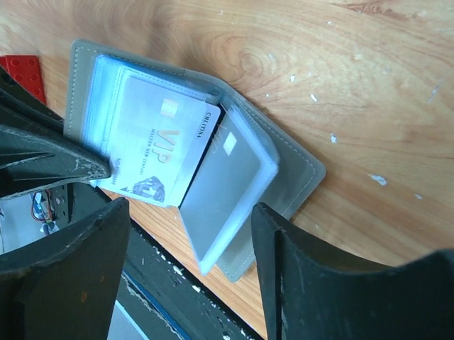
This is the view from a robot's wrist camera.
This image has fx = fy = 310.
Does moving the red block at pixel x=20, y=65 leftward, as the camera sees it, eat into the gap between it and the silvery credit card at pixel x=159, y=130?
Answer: No
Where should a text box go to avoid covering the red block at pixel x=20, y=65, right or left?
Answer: Right
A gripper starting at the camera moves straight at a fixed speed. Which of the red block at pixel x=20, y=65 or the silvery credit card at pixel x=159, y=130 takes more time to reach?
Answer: The red block
